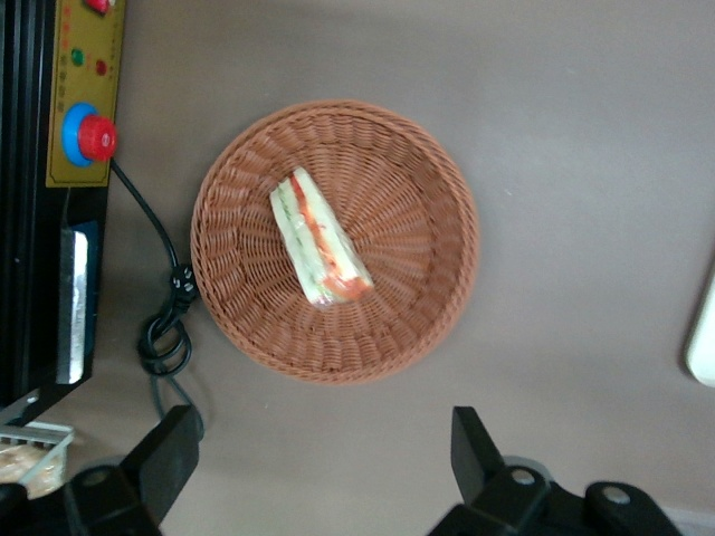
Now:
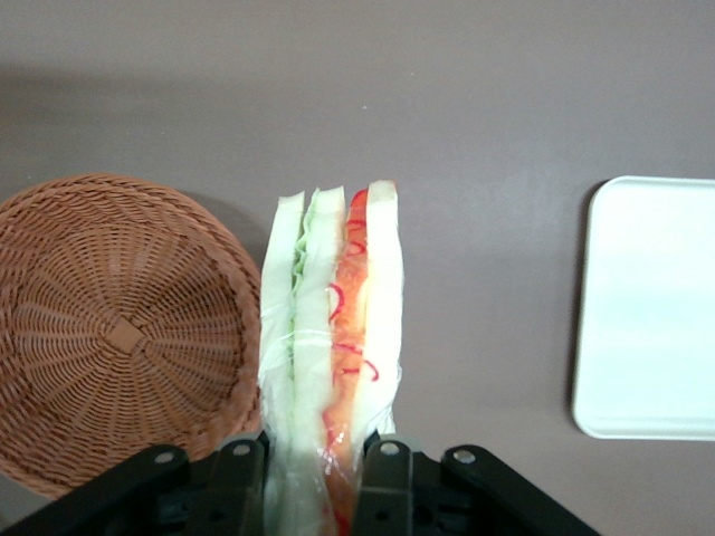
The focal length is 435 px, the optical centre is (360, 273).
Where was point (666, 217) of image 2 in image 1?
out of view
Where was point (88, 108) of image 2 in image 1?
[328, 37]
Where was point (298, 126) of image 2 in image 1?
[509, 80]
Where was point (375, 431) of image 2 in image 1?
on the gripper
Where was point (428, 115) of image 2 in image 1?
[623, 85]
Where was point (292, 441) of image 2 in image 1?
moved
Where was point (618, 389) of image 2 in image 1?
out of view
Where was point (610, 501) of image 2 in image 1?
[697, 435]
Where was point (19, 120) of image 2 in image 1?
[267, 40]
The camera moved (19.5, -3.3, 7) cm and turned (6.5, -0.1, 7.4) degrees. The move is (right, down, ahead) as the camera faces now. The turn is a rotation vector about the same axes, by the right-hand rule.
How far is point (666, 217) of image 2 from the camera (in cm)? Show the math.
Same point in image 1: out of view, so can't triangulate
Estimated depth ≈ 43.2 cm
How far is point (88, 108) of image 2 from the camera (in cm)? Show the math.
Same point in image 1: (328, 37)
Lens distortion: small
Corrected for the turn = (328, 37) rotated by (-6.5, 0.1, -7.4) degrees = (305, 103)
Shift in x = 305 - 88 = 217 px
Pixels from centre = 305 - 360 = -55 px
Depth = (focal length × move right - pixels from centre × move ahead) / shift = (435 × 19.5 - (-55) × 7) / 217 = (8482.5 - (-385)) / 217 = 8867.5 / 217 = 40.9 cm
